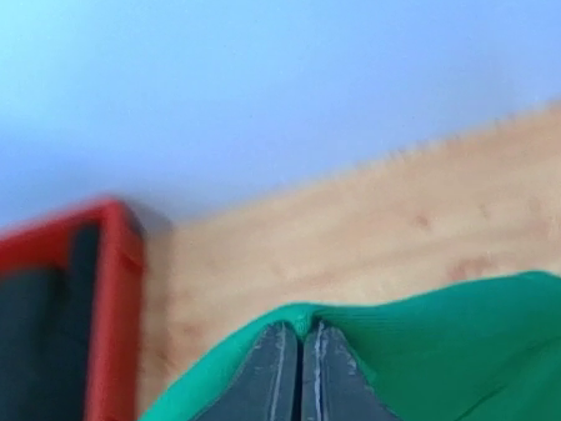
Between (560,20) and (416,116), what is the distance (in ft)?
0.506

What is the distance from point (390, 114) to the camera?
29.53 inches

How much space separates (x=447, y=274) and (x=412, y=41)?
203 mm

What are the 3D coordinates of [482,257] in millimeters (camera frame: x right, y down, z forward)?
(178, 42, 702)

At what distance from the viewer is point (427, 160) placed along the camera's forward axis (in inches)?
30.78

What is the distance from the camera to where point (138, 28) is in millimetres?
652

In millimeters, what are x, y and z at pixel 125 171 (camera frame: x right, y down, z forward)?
(-153, -38, 809)

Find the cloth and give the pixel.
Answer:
(446, 362)

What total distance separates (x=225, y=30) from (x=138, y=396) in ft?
1.206

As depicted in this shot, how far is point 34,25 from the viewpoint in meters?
0.646

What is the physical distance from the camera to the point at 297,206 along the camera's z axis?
827mm

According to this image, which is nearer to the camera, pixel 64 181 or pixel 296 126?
pixel 296 126

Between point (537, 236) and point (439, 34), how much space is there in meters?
0.191

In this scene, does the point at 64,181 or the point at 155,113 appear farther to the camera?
the point at 64,181

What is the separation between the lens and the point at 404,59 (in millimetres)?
692

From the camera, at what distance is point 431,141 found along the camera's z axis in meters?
0.784

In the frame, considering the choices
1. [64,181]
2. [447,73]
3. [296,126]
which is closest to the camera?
[447,73]

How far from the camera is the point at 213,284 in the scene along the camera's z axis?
0.829 meters
